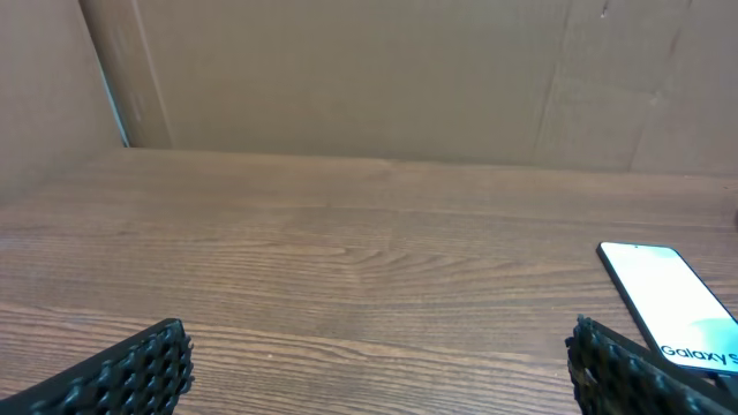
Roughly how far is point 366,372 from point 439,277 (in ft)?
0.42

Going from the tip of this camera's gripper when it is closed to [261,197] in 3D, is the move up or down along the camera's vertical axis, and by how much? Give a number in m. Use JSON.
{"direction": "up", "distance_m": 0.048}

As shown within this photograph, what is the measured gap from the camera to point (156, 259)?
0.40 meters

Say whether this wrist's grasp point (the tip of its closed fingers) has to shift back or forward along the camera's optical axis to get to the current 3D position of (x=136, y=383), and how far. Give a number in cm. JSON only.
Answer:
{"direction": "back", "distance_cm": 2.2}

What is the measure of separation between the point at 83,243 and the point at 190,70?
0.33 meters

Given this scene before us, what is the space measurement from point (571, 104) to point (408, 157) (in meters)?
0.25

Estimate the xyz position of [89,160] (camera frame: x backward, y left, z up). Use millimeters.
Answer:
(-628, 474, 80)

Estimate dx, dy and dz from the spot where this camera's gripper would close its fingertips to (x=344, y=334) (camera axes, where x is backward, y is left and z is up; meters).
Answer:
(-0.214, 0.020, -0.071)

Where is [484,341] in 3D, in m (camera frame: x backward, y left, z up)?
(-0.301, -0.093, -0.108)

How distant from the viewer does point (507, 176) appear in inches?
22.10

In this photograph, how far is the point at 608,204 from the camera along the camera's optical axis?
1.599 feet

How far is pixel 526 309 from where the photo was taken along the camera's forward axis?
33.0 centimetres

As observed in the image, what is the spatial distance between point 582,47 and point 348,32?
32.3 cm

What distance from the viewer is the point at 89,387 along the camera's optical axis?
0.07m

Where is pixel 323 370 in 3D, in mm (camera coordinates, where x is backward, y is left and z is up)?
(-281, 35, -122)

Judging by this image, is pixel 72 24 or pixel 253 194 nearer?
pixel 253 194

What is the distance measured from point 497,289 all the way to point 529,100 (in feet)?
1.07

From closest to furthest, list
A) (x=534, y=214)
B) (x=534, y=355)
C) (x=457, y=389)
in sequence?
(x=457, y=389) → (x=534, y=355) → (x=534, y=214)

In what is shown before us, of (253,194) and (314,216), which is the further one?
(253,194)

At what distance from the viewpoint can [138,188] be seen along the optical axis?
537 mm

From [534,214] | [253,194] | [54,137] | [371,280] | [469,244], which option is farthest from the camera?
[54,137]

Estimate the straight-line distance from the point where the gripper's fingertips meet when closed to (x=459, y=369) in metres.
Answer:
0.21

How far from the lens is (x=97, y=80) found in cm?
65.2

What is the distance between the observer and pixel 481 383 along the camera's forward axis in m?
0.27

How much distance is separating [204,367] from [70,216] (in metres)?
0.34

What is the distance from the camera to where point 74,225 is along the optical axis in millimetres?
454

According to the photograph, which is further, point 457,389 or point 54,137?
point 54,137
